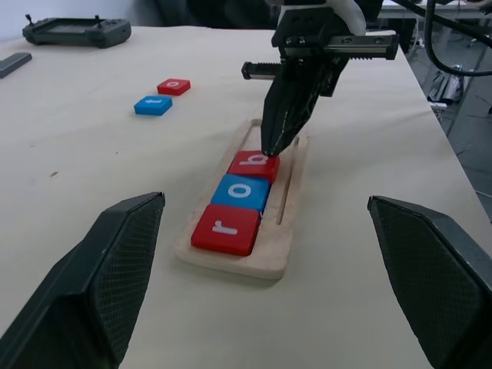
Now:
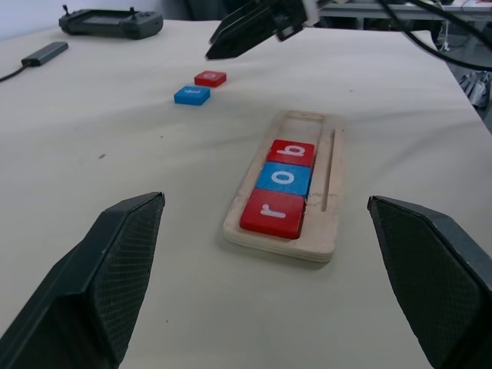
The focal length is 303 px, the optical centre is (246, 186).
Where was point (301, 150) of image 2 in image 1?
[263, 159]
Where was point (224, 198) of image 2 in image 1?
[179, 215]
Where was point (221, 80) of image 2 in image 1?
[184, 88]
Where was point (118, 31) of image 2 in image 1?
[84, 39]
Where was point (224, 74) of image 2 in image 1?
[187, 82]
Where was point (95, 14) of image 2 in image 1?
[61, 23]
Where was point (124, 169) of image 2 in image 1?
[78, 188]
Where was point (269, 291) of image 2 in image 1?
[217, 314]
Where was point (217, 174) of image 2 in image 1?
[174, 189]
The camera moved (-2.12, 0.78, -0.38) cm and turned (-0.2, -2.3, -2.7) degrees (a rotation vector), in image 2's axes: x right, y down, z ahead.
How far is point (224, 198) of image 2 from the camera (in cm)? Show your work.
In image 1: (179, 215)
Lens distortion: small
Corrected for the turn = (179, 215) rotated by (0.2, 2.3, 2.7) degrees = (190, 211)
Parallax in x = 190 - 224 = -34 px
Pixels from centre = 190 - 246 = -56 px
Depth = (focal length * move right - pixels from centre * move ahead) / parallax = (303 * (-2.12) - (-56) * (-0.38)) / (-34) = (-642.36 - 21.28) / (-34) = -663.64 / (-34) = 19.5 cm
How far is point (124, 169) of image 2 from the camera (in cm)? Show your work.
In image 1: (78, 188)
Lens distortion: small
Corrected for the turn = (78, 188) rotated by (0.2, 2.3, 2.7) degrees = (94, 179)
Parallax in x = 94 - 124 = -30 px
Pixels from centre = 94 - 246 = -152 px
Depth = (focal length * move right - pixels from centre * move ahead) / parallax = (303 * (-2.12) - (-152) * (-0.38)) / (-30) = (-642.36 - 57.76) / (-30) = -700.12 / (-30) = 23.3 cm
